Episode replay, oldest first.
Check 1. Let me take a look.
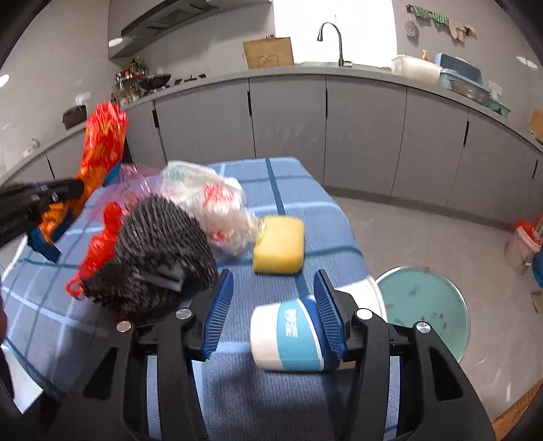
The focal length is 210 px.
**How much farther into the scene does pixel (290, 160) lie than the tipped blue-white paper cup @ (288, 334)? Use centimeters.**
36.9

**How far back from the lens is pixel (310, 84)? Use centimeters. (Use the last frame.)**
88.2

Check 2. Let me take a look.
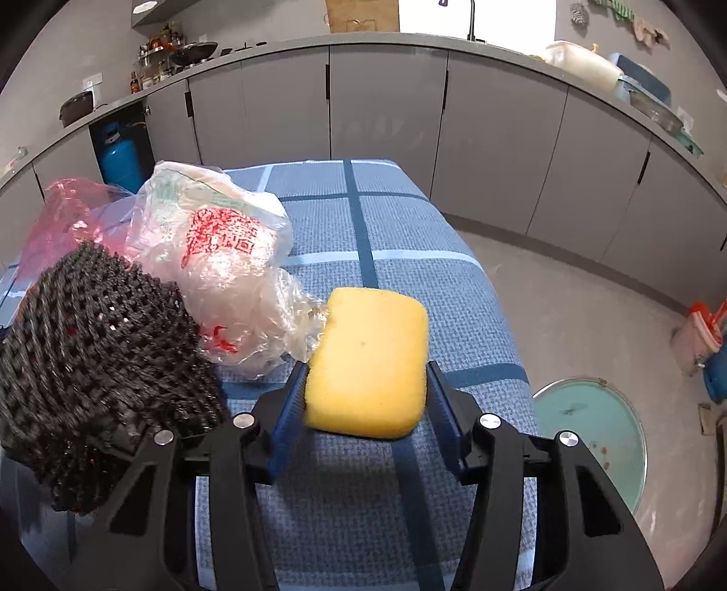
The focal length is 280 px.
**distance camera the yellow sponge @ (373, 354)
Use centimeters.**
11.7

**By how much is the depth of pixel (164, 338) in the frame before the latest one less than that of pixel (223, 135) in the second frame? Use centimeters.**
101.6

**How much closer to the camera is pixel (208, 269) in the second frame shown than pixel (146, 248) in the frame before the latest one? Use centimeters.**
3.7

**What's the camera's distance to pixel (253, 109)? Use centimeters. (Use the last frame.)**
94.9

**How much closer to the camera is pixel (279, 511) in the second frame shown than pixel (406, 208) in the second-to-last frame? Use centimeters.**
101.7

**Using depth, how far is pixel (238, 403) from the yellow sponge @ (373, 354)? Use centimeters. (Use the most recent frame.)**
7.6

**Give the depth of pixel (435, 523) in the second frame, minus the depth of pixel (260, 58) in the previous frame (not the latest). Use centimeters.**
-107.4

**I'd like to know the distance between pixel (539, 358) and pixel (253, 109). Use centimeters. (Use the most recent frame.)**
143.8

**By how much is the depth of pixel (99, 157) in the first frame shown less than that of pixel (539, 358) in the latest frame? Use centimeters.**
56.6

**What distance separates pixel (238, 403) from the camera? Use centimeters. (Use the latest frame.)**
12.8

